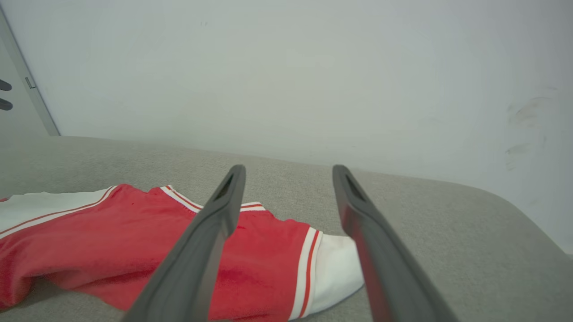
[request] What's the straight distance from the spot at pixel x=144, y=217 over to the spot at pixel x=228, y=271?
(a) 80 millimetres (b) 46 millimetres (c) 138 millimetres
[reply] (c)
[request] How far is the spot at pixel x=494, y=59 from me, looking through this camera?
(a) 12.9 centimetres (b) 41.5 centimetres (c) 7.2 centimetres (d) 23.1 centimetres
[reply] (b)
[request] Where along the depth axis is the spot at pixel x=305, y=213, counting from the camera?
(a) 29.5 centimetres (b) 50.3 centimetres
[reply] (a)
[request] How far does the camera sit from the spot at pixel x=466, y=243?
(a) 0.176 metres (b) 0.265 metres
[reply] (b)
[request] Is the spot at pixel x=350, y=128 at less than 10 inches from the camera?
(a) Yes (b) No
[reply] (b)
